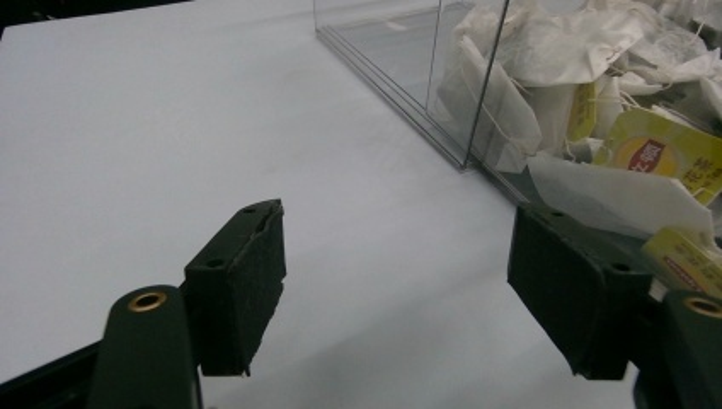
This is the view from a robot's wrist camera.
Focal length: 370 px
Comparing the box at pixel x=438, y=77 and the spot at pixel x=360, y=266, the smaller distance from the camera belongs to the spot at pixel x=360, y=266.
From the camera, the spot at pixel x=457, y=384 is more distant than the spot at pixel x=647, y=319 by 1.9 in.
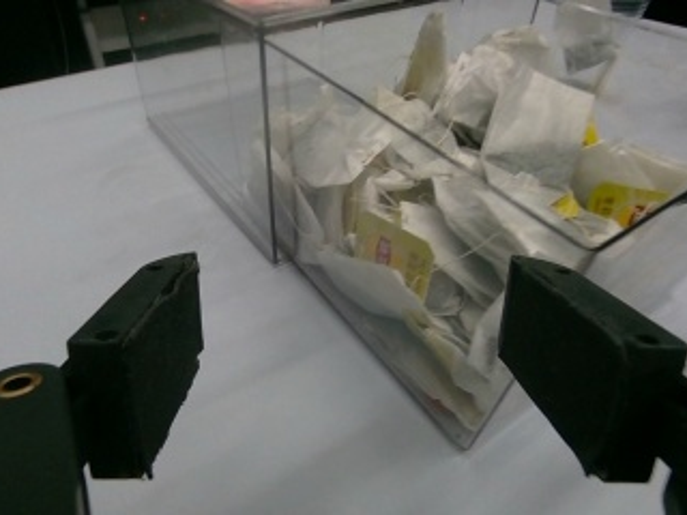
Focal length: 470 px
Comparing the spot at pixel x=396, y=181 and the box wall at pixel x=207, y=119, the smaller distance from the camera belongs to the spot at pixel x=396, y=181.
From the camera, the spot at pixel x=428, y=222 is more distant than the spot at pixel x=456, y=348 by 0.9 in.
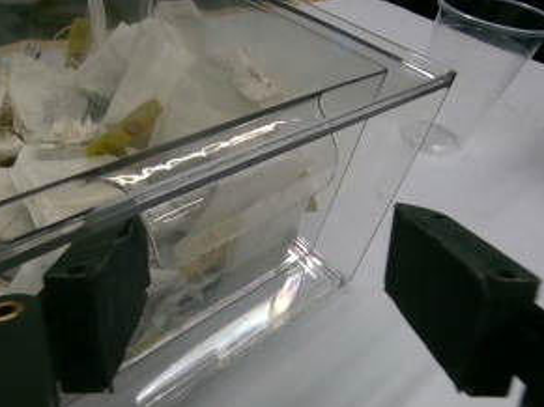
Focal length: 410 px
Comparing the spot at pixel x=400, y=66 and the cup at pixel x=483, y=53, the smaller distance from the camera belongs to the spot at pixel x=400, y=66.
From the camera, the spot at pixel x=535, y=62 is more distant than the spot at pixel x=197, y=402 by 13.2 in.
